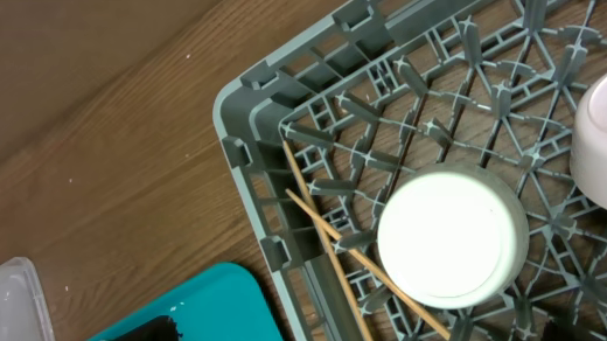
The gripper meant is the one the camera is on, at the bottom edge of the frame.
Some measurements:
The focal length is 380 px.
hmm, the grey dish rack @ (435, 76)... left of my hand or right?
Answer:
right
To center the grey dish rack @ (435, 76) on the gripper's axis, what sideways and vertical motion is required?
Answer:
71 millimetres to the right, 28 millimetres up
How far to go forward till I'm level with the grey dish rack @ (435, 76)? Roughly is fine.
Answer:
303 millimetres
